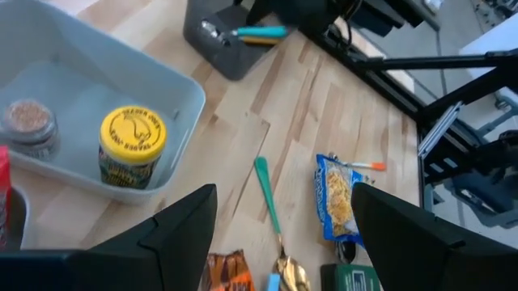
Input: For someone standing opposite the camera and facing it, is the yellow-lidded jar at pixel (133, 130) to their right or left of the small round spice jar at pixel (29, 124)? Format: JSON
Output: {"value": "left"}
Input: Would moving the gripper rightward in the image take it from the yellow-lidded jar at pixel (133, 130) toward the small round spice jar at pixel (29, 124)? Format: JSON
Output: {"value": "no"}
